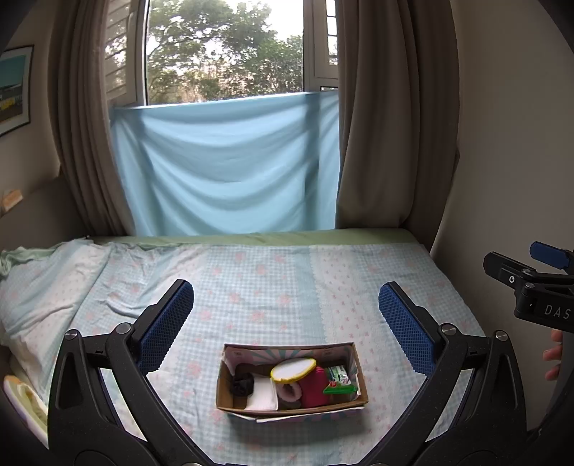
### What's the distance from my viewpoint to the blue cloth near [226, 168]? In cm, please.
About 109.2 centimeters

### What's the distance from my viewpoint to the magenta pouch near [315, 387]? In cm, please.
About 39.1 centimeters

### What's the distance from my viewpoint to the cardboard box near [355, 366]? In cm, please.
About 41.1 centimeters

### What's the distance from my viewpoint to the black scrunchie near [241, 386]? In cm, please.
About 40.2 centimeters

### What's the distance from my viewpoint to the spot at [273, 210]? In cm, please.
About 123.0 centimeters

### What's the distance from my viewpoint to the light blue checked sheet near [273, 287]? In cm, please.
About 75.0 centimeters

